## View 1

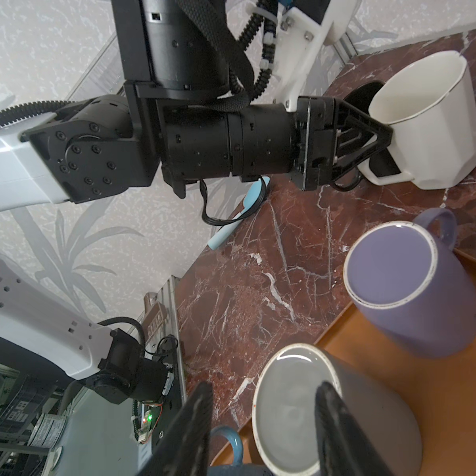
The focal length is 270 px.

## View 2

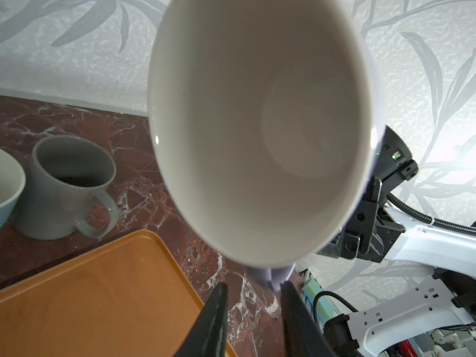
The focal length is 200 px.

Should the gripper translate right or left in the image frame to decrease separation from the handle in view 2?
Left.

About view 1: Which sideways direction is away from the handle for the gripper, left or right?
Left.

